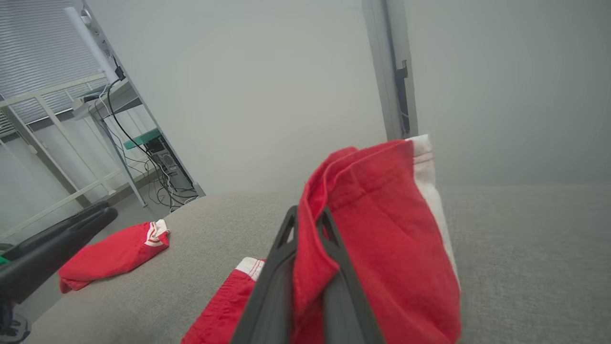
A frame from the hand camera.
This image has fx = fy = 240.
How far away does the spot at pixel 46,45 sit from the point where this was shot? (Unit: cm) No need to be exact.
Answer:
190
How far away from the viewer does the spot at pixel 105,184 sit? (Unit: cm) No need to be exact.
Answer:
230
Looking at this photo, what's the depth of the spot at pixel 149,30? (Unit: cm) No need to be exact.
Answer:
76
